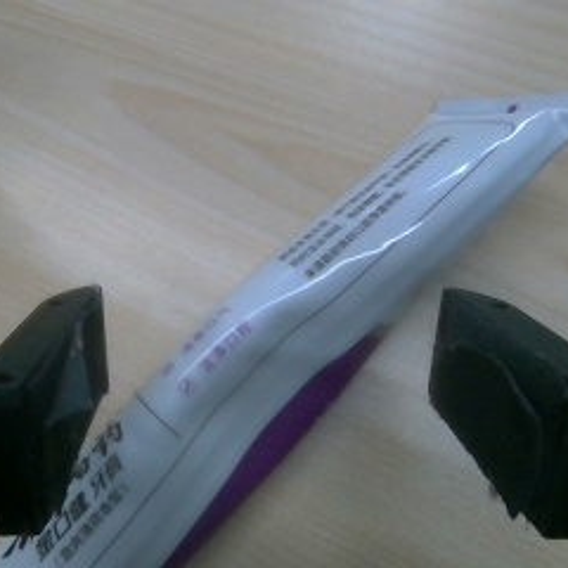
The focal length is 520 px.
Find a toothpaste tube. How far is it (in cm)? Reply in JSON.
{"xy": [207, 429], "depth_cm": 10.3}
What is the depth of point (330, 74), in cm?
15.9
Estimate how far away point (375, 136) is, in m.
0.152
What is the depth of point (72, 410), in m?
0.080
